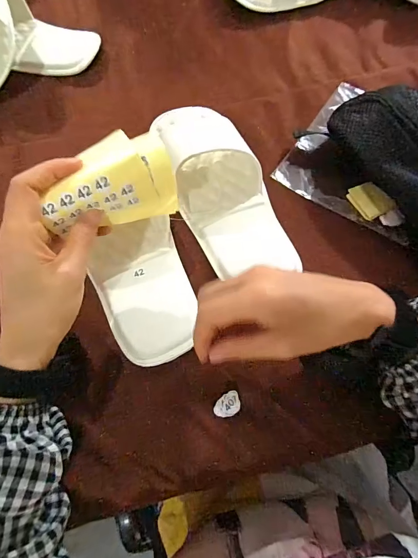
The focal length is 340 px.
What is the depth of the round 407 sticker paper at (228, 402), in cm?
30.6
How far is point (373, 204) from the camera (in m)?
0.368
